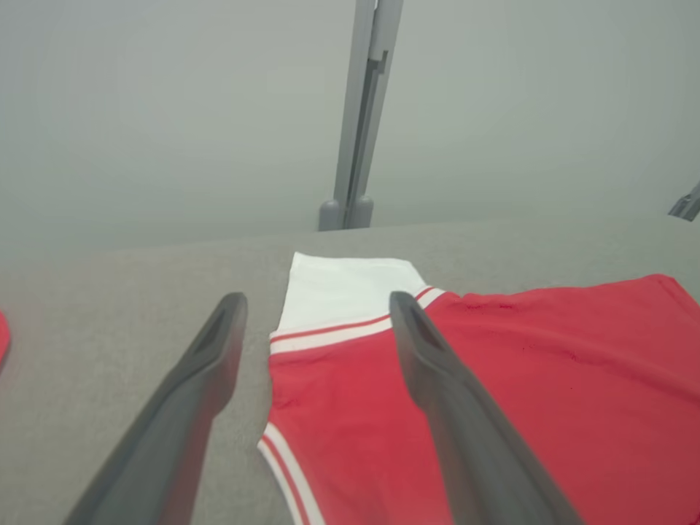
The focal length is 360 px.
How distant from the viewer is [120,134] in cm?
53.1

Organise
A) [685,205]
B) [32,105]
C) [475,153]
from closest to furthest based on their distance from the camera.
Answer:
[32,105], [475,153], [685,205]

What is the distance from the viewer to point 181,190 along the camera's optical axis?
2.026 ft

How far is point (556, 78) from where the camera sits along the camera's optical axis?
691 mm

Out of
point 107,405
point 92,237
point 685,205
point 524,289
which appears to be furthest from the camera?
point 685,205

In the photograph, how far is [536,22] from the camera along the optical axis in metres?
0.618

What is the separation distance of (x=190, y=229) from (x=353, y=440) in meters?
0.578

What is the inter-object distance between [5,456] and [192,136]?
50.4cm

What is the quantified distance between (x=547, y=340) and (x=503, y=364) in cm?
4.9

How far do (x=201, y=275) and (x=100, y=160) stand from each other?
385 millimetres

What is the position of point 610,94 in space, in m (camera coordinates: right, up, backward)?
(0.522, 0.337, -0.745)

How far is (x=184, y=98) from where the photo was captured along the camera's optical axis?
52.8 cm

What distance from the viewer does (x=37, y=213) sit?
0.563 metres

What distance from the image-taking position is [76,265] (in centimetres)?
31.9

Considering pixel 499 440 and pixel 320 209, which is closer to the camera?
pixel 499 440

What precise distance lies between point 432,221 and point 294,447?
705 mm

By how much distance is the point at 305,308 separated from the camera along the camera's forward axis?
0.293m

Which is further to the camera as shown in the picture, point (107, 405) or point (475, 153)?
point (475, 153)

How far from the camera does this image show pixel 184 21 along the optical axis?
47.2 centimetres

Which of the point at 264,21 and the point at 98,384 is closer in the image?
the point at 98,384

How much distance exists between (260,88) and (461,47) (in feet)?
1.115

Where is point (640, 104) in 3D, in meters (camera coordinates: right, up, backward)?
(0.610, 0.332, -0.779)

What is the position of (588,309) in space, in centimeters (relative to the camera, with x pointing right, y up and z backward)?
(21.9, -4.4, -33.7)
